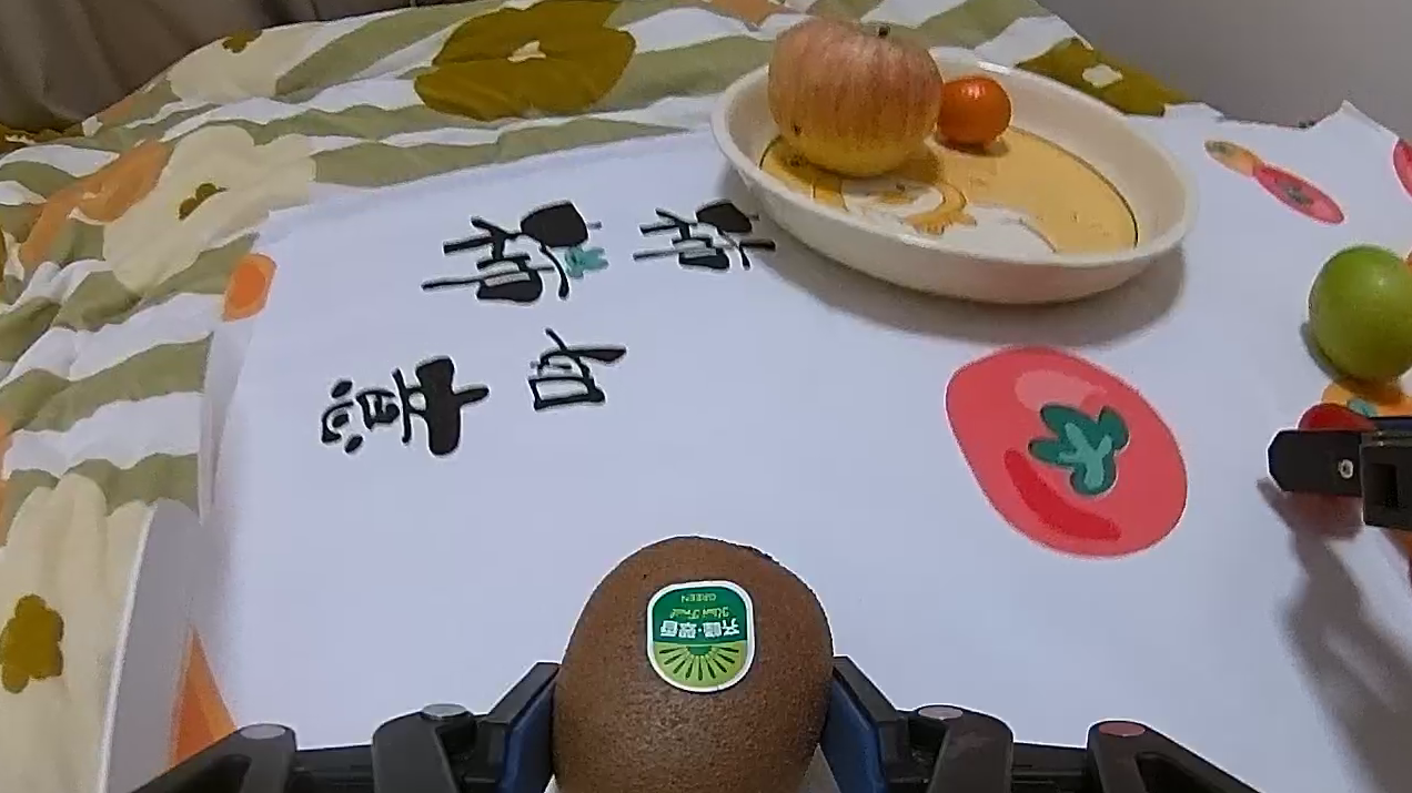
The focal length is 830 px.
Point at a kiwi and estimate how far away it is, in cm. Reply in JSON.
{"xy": [693, 685], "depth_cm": 12.3}
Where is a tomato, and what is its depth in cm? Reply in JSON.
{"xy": [1062, 446], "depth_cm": 22.7}
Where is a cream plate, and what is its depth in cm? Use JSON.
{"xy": [1075, 201], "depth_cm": 31.0}
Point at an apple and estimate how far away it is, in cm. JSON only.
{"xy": [1364, 305], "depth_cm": 22.2}
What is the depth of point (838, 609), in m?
0.194
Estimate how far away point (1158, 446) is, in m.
0.225
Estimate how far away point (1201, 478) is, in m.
0.216
